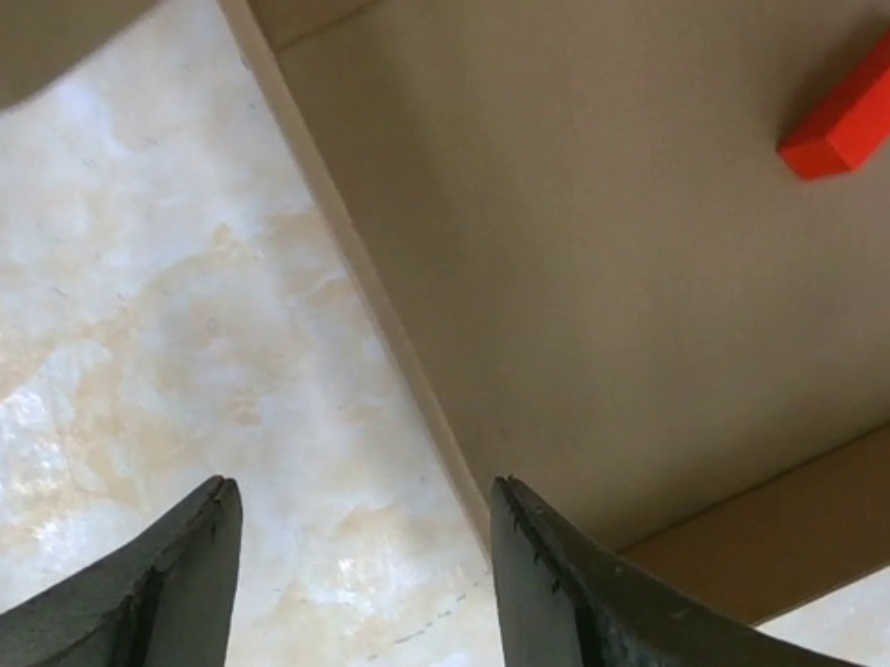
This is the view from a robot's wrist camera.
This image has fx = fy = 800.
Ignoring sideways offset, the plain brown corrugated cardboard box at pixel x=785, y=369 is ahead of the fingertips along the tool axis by 3 in.
